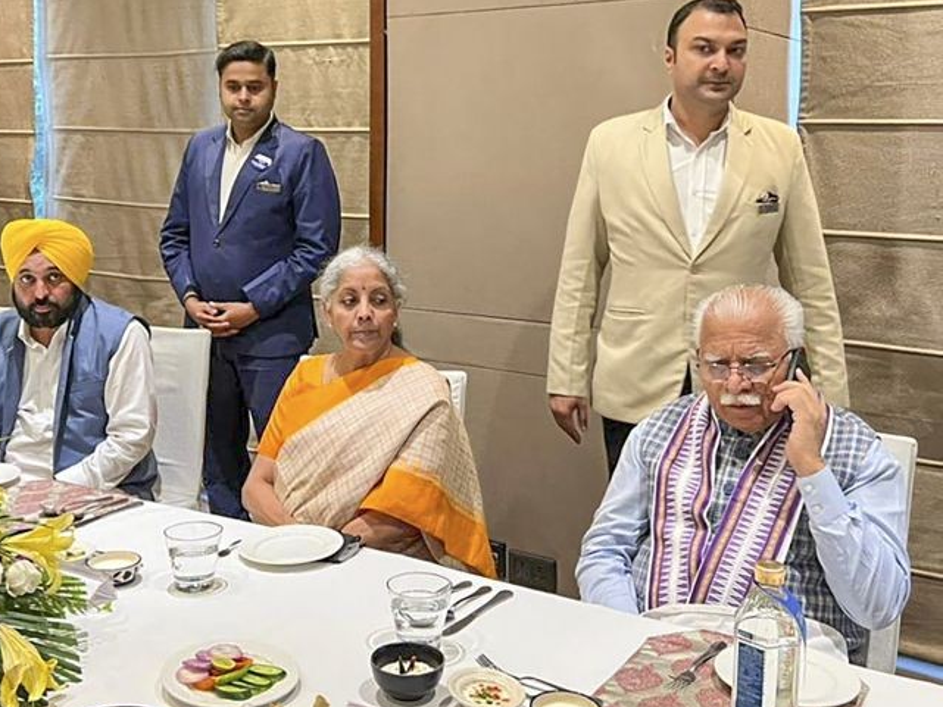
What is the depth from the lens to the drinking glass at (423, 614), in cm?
153.7
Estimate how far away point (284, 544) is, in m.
1.946
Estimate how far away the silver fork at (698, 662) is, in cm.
147.5
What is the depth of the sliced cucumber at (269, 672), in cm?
146.6
